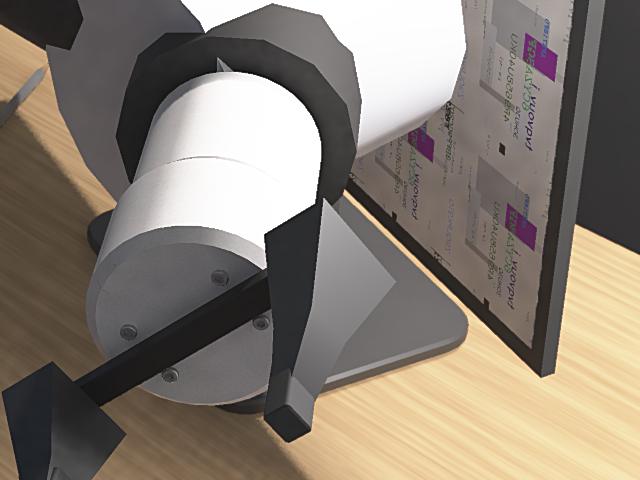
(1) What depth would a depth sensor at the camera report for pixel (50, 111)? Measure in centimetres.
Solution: 118.6 cm
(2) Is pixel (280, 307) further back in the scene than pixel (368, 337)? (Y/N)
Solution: N
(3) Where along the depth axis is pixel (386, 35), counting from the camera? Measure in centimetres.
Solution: 58.5 cm
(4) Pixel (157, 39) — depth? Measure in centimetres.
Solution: 55.6 cm
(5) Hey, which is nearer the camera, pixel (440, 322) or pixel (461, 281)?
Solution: pixel (461, 281)
